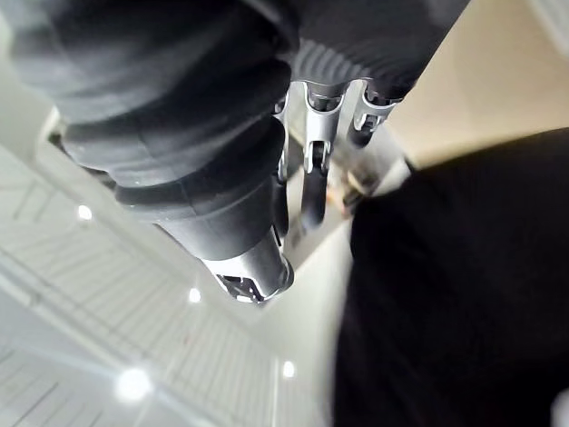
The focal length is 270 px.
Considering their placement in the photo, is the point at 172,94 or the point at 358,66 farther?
the point at 358,66

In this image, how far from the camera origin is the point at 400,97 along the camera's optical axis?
12.5 centimetres

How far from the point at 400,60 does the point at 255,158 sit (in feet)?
0.200

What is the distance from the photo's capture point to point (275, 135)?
70 millimetres

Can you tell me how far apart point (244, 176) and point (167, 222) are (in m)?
0.026

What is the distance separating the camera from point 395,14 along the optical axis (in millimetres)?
71

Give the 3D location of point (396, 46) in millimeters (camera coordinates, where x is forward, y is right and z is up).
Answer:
(83, 32, 48)

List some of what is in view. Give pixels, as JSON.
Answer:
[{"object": "garment", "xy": [447, 286]}]

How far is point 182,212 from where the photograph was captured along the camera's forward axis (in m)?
0.064

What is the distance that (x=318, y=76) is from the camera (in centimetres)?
9.3

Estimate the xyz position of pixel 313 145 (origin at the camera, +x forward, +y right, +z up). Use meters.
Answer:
(0.150, 0.016, 0.037)

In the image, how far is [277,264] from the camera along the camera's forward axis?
11.1cm

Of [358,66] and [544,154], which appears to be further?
[544,154]

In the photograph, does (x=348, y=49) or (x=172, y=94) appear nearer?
(x=172, y=94)

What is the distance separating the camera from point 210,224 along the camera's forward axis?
0.227ft

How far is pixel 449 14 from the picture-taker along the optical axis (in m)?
0.071
